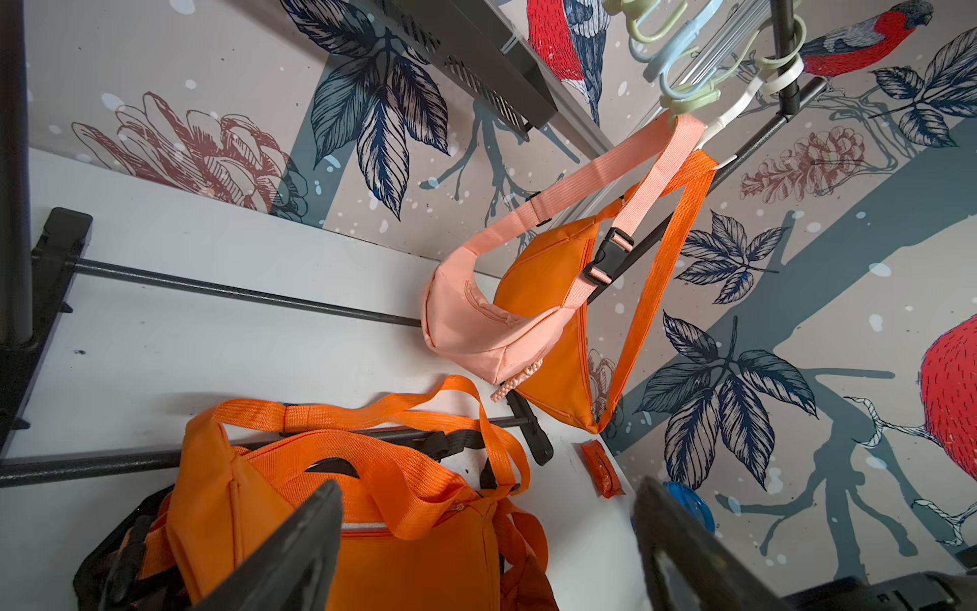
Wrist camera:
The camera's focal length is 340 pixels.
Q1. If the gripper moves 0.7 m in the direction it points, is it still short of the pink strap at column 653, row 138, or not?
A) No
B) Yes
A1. A

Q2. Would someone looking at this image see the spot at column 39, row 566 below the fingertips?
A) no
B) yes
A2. B

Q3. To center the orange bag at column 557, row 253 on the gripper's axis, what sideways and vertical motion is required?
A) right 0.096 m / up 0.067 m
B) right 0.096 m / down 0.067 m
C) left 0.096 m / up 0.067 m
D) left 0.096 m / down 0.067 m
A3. B

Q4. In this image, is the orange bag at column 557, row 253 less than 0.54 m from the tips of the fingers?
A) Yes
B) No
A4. A

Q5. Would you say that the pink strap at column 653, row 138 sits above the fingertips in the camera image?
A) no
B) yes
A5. B

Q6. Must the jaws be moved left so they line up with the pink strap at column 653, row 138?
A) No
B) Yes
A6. A

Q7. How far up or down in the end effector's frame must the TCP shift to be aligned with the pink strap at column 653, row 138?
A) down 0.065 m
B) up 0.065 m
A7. B

